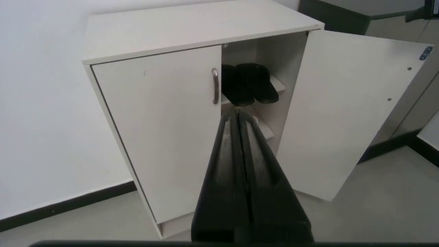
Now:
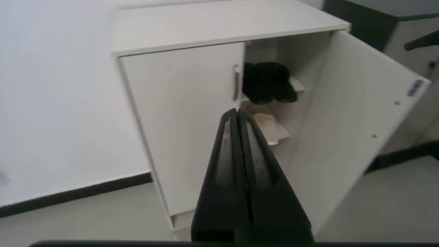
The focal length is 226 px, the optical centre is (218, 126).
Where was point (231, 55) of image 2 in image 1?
[211, 59]
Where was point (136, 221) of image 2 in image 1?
[122, 232]
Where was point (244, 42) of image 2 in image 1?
[221, 45]
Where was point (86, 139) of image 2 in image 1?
[65, 151]
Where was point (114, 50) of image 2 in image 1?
[85, 58]
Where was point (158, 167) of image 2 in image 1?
[140, 176]
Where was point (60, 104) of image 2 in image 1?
[33, 116]
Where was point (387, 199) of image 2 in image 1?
[370, 191]
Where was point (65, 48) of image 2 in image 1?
[35, 56]
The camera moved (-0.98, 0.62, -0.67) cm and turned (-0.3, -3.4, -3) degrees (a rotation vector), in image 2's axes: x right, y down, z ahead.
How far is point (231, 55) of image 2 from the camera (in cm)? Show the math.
In image 1: (211, 59)
Lens distortion: small
With the camera's turn undone = (211, 59) rotated by (0.3, 3.4, 3) degrees = (228, 58)
Parallax in x = 228 − 231 = -3 px, too small to triangulate
Depth ≈ 46.5 cm
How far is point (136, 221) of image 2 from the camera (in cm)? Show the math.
In image 1: (122, 232)
Lens distortion: small
With the camera's turn undone = (122, 232) rotated by (0.3, 3.4, 3) degrees = (132, 223)
Parallax in x = 132 − 136 = -4 px, too small to triangulate
Depth ≈ 95.9 cm
